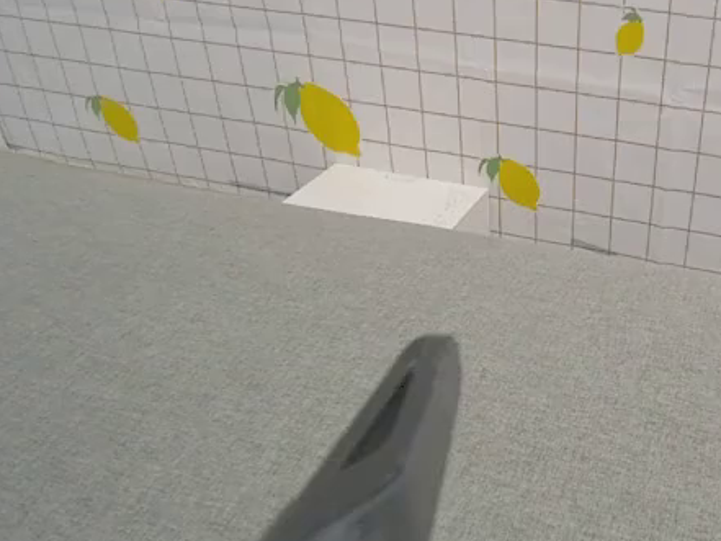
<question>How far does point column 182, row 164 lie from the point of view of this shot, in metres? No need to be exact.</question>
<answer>1.23 m from the camera.</answer>
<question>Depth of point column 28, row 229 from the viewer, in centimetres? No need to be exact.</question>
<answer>52 cm.</answer>
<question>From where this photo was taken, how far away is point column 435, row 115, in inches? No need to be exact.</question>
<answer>That's 39 in.</answer>
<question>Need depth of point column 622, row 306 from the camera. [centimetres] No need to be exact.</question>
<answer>39 cm.</answer>
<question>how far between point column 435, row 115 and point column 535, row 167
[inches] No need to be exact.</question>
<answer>Just about 5 in.</answer>
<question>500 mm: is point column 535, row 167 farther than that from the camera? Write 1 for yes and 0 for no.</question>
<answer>1</answer>
